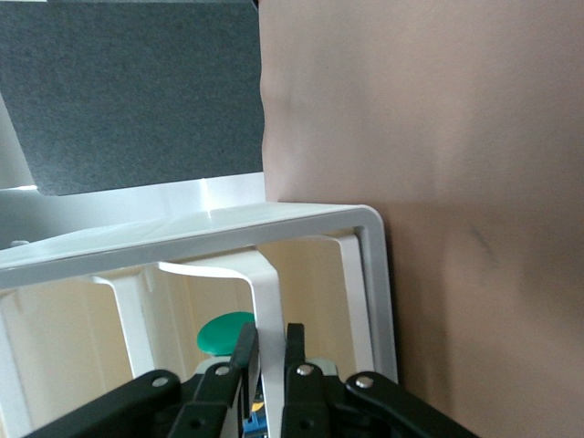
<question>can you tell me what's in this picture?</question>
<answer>a black gripper is at a white and cream plastic rack with dividers, with a round green piece inside, next to a plain tan surface and a dark grey panel.</answer>
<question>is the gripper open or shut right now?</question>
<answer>slightly open</answer>
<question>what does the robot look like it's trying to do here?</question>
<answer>reaching into or gripping a white rack</answer>
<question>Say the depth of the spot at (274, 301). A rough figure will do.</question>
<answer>That's 16 centimeters.</answer>
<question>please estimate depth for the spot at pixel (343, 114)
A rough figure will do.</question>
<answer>The spot at pixel (343, 114) sits about 27 centimeters away.</answer>
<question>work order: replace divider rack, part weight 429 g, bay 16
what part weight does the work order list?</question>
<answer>429 g</answer>
